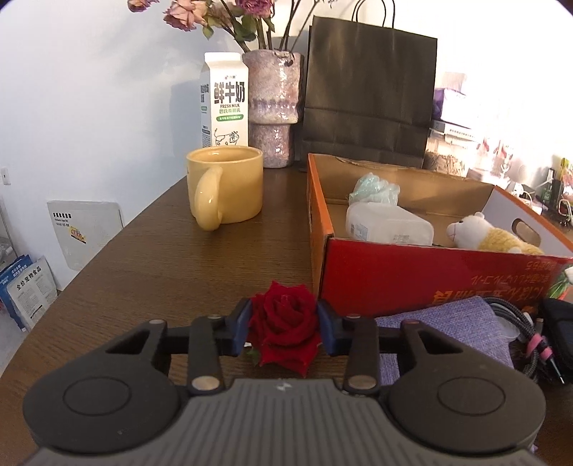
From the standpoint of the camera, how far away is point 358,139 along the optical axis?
1.603ft

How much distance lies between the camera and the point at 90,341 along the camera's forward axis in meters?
0.152

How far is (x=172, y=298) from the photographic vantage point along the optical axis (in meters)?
0.204

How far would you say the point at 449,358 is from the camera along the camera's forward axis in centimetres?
6.1

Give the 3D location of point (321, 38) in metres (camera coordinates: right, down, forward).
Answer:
(0.070, -0.381, 0.402)

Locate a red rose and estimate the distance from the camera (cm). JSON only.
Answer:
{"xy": [287, 324], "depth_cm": 13.6}

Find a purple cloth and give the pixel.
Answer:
(450, 331)

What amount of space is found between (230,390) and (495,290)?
226 mm

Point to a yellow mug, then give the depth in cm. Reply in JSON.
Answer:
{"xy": [226, 186], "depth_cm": 28.7}

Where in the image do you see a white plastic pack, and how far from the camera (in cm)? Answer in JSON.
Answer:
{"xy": [387, 226], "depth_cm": 22.3}

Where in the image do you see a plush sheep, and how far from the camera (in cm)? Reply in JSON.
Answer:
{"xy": [491, 238], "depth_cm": 21.4}

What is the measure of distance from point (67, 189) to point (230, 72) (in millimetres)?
778

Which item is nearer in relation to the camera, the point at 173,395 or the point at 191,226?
the point at 173,395

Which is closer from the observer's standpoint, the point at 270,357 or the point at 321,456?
the point at 321,456

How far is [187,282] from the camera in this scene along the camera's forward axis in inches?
8.82

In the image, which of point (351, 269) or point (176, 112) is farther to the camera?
point (176, 112)

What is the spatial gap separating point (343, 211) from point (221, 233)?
16.9 cm

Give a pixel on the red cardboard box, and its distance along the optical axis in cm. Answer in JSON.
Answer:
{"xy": [430, 276], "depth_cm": 16.5}

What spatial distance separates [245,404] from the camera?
51mm

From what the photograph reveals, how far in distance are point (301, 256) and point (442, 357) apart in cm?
20.8

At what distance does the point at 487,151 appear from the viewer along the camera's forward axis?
1.664 feet

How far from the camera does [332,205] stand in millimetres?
375

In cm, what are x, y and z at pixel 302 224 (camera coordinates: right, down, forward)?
(2.2, -1.7, 32.7)
